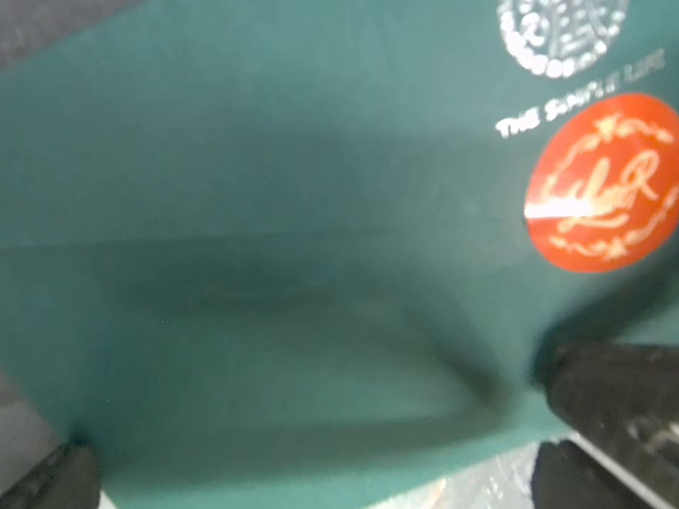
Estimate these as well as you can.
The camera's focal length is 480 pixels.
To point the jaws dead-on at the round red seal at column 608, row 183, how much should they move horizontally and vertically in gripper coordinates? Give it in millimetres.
56 mm to the right, 49 mm up.
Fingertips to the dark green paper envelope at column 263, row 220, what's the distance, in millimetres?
48 mm.
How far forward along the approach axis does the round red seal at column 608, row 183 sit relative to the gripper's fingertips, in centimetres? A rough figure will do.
2 cm.
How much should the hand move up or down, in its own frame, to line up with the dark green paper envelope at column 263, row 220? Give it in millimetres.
46 mm up.
